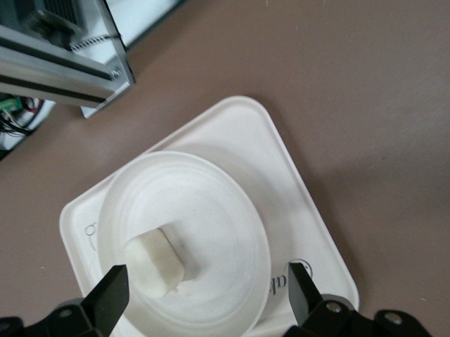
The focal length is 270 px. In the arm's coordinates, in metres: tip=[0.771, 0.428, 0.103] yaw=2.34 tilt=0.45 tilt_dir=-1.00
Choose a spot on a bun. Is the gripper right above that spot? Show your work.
Bun: pixel (158, 260)
Going straight down, the gripper lands at: (258, 230)
Error right in the image ~ -0.094 m
Error up in the image ~ -0.031 m
Image right, in the arm's axes = (cos(yaw), sin(yaw)) = (cos(2.34), sin(2.34)) = (-0.696, 0.718)
Image up, in the arm's axes = (-sin(yaw), cos(yaw)) = (-0.718, -0.696)
Move = error right * image right + error up * image up = -0.094 * (-0.696, 0.718) + (-0.031) * (-0.718, -0.696) = (0.088, -0.046) m
Goal = tip + move = (0.771, 0.428) + (0.088, -0.046) = (0.859, 0.382) m
Length of the move = sqrt(0.088**2 + (-0.046)**2) = 0.099 m
Lined up (within 0.02 m)? 0.099 >= 0.02, so no
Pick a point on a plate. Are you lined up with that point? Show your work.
Plate: pixel (232, 210)
Going straight down, the gripper lands at: (258, 230)
Error right in the image ~ -0.025 m
Error up in the image ~ 0.019 m
Image right, in the arm's axes = (cos(yaw), sin(yaw)) = (cos(2.34), sin(2.34)) = (-0.696, 0.718)
Image up, in the arm's axes = (-sin(yaw), cos(yaw)) = (-0.718, -0.696)
Move = error right * image right + error up * image up = -0.025 * (-0.696, 0.718) + 0.019 * (-0.718, -0.696) = (0.004, -0.031) m
Goal = tip + move = (0.771, 0.428) + (0.004, -0.031) = (0.775, 0.397) m
Length of the move = sqrt(0.004**2 + (-0.031)**2) = 0.031 m
Lined up (within 0.02 m)? 0.031 >= 0.02, so no
